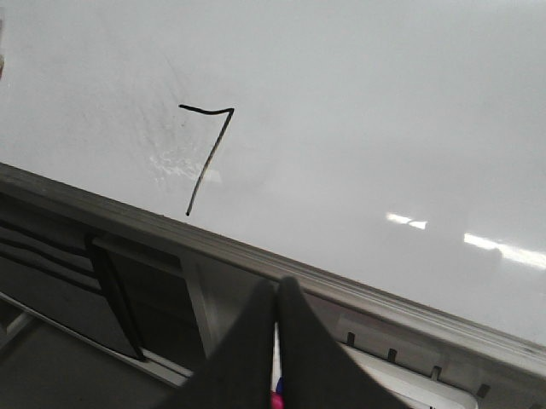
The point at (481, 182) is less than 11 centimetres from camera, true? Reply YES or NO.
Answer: NO
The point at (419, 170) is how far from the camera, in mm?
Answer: Roughly 281 millimetres
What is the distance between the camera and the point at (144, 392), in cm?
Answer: Roughly 108.5 centimetres
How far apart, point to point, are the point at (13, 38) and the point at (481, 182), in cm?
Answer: Roughly 45.5 centimetres
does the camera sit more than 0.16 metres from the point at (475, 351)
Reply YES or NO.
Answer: YES
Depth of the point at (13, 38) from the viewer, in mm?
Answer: Roughly 428 millimetres
